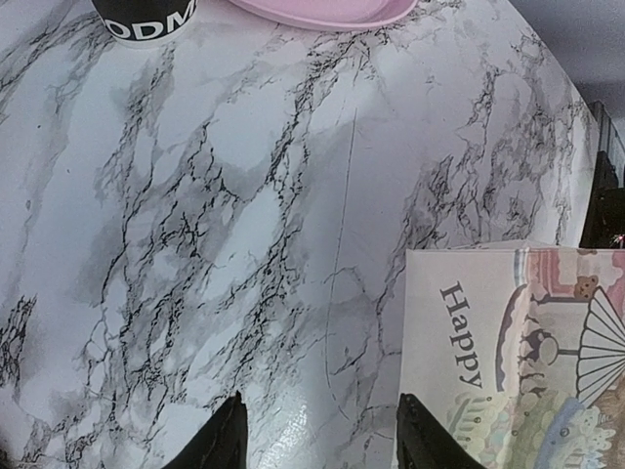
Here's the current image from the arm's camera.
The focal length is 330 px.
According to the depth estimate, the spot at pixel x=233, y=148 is 188 mm from the camera.
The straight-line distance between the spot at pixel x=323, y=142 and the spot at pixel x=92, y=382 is 209 mm.
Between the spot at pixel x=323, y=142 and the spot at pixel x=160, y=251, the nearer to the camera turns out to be the spot at pixel x=160, y=251.
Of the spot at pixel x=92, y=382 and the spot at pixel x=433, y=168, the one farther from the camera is the spot at pixel x=433, y=168.
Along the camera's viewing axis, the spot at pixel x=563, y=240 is 294 mm out.
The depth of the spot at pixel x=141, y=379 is 162 mm.
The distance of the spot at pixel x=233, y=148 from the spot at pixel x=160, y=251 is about 74 mm.
